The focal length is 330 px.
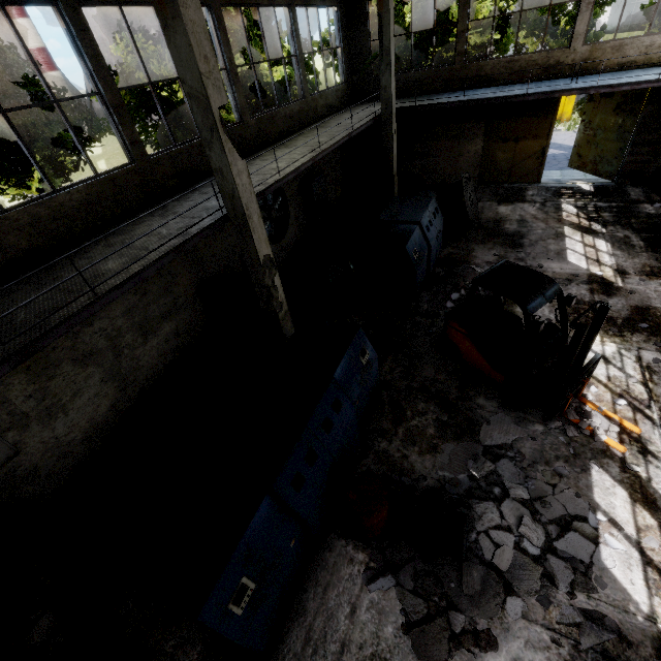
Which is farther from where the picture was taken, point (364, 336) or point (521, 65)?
point (521, 65)

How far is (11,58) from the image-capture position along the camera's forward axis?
16.2 metres

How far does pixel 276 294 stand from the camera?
8016 mm

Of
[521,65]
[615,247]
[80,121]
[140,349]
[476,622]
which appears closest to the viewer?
[476,622]

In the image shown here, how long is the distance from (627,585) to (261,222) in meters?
8.46

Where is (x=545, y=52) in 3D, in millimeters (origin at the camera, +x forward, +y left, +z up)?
(12672, -8257, 10672)

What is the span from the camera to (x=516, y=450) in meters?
6.26

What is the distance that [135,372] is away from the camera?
8.26 meters

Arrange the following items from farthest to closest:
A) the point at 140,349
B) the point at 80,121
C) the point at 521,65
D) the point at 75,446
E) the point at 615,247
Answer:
the point at 80,121
the point at 521,65
the point at 615,247
the point at 140,349
the point at 75,446

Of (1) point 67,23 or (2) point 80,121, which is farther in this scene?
(2) point 80,121

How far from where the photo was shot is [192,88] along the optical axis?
210 inches

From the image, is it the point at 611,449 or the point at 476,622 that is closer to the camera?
the point at 476,622

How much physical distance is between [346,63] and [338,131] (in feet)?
21.2

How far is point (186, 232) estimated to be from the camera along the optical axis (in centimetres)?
623

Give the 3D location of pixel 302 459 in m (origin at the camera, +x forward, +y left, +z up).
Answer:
(5.04, 0.43, -1.96)

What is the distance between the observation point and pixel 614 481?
221 inches

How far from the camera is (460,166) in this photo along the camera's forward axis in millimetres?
16328

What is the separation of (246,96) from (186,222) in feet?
46.6

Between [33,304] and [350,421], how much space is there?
210 inches

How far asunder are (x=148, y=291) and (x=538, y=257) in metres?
11.9

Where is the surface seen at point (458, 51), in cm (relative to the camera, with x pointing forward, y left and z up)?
(1368, -528, 1156)

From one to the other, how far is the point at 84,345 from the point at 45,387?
1036 millimetres

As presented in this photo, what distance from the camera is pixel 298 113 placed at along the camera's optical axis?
41.2 ft
